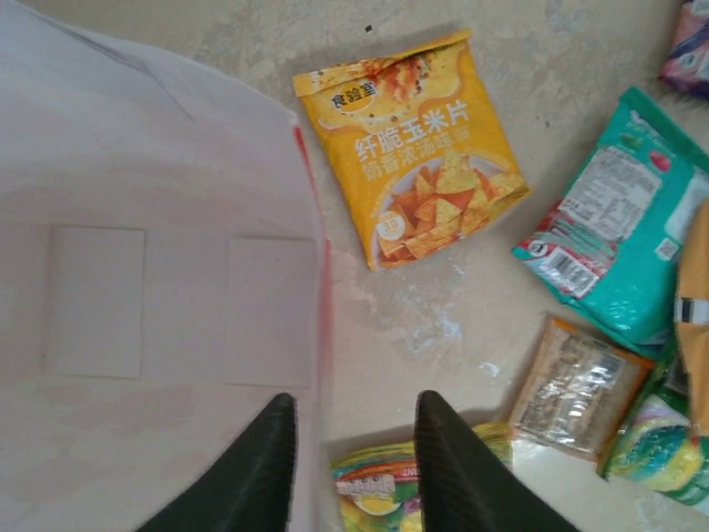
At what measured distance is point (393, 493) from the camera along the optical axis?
29.8 centimetres

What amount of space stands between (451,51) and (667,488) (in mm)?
349

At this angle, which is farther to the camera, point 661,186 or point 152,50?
point 152,50

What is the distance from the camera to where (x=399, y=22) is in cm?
32.6

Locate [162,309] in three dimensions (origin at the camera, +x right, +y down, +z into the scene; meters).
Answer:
(-0.141, 0.035, 0.323)

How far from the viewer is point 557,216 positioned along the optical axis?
0.301 m

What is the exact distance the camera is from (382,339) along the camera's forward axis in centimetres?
32.7

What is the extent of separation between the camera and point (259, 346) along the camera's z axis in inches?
12.80

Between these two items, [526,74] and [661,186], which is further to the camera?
[526,74]

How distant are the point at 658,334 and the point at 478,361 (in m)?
0.127

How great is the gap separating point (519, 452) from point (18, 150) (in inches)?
17.47

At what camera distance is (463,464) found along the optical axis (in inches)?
2.67

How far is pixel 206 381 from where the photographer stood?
0.324m

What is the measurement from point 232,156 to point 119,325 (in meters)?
0.152

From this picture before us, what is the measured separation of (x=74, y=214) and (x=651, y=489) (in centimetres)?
49.1

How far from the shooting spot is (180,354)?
324mm

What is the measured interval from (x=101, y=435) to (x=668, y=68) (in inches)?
19.72

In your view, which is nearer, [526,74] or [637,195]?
[637,195]

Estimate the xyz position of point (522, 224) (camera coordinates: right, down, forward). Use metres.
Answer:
(0.132, -0.030, 0.329)

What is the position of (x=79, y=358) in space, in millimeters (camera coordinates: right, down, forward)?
(-204, 72, 322)

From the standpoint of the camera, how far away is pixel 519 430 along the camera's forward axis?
31.7cm
